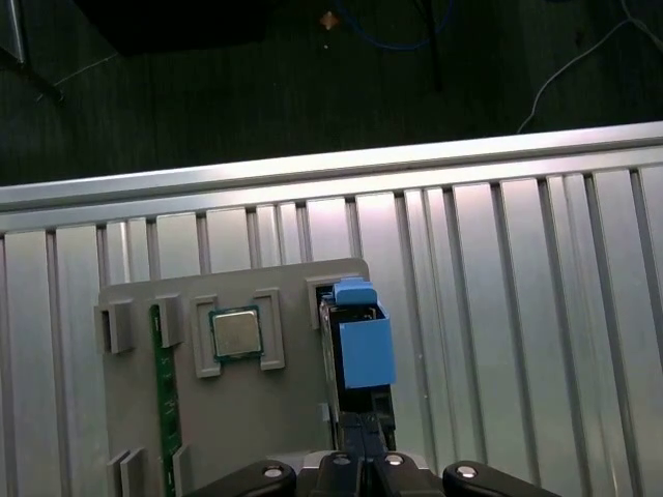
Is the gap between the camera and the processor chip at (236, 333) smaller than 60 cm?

Yes

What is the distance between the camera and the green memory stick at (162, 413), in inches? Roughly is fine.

11 in from the camera.

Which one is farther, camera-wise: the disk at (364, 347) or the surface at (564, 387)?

The surface at (564, 387) is more distant.

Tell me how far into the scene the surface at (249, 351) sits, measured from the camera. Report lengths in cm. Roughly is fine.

Around 30 cm.

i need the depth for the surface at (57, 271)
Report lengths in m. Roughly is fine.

Approximately 0.32 m.

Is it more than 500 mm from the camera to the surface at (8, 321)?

No

